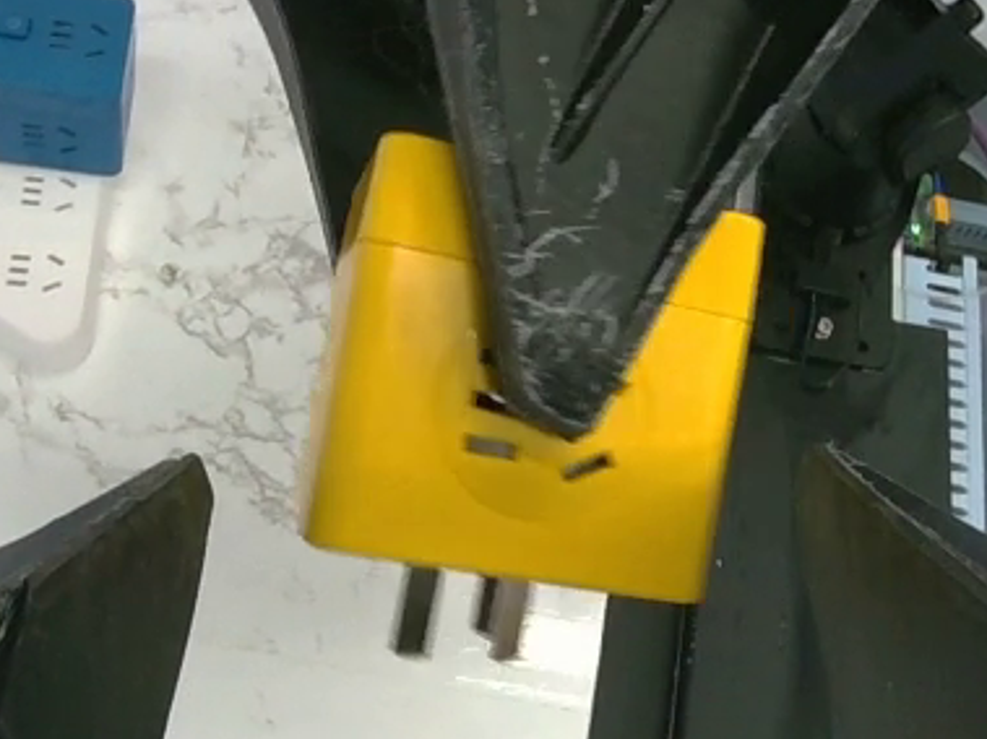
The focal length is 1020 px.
- The blue cube at (55, 42): which way does the yellow cube at (425, 477) have to move to get there, right or left? Answer in JSON.
- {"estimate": "left"}
- In image coordinates, must the blue cube at (55, 42) move up or down to reach the yellow cube at (425, 477)? Answer in JSON.
- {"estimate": "down"}
- i need to know: does the yellow cube at (425, 477) go farther from the camera or closer to the camera when it's moved to the blue cube at (55, 42)? Answer in JSON.
- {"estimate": "farther"}
